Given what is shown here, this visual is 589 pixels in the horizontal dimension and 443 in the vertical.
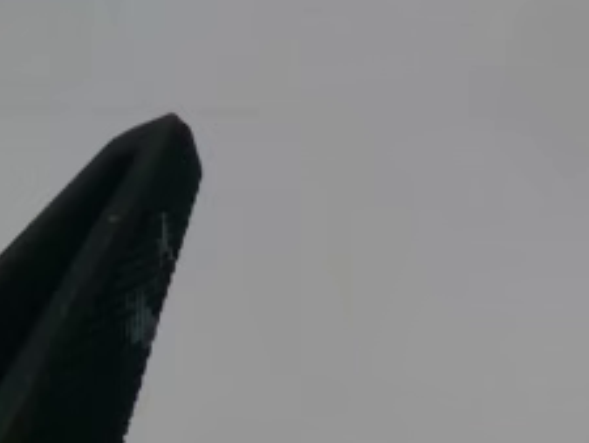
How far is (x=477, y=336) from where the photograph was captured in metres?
0.266

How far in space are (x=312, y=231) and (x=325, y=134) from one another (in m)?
0.053

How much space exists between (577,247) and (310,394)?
0.352 ft

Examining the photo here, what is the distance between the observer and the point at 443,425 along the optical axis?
0.245 meters

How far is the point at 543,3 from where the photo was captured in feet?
1.311

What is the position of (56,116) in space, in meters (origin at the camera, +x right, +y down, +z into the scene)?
(-0.091, -0.042, 0.359)

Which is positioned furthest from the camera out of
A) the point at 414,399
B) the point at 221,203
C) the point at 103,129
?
the point at 103,129

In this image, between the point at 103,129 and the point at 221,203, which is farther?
the point at 103,129

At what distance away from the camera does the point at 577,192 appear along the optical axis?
30.8 cm

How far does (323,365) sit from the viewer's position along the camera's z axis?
10.39 inches

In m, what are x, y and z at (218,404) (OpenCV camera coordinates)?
(-0.020, 0.053, 0.258)

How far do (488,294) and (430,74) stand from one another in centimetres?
12.4

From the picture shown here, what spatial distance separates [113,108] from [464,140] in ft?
0.465

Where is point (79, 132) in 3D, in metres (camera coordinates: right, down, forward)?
(-0.081, -0.035, 0.351)

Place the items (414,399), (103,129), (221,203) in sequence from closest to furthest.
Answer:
(414,399)
(221,203)
(103,129)

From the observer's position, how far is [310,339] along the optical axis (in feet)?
0.891

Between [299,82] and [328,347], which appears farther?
[299,82]

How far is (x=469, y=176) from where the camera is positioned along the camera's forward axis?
1.043 ft

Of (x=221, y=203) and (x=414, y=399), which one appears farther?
(x=221, y=203)

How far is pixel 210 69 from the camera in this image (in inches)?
14.76

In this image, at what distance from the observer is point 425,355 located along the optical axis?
263 mm

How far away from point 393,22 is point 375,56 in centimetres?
2.9

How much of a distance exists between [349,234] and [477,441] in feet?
0.297
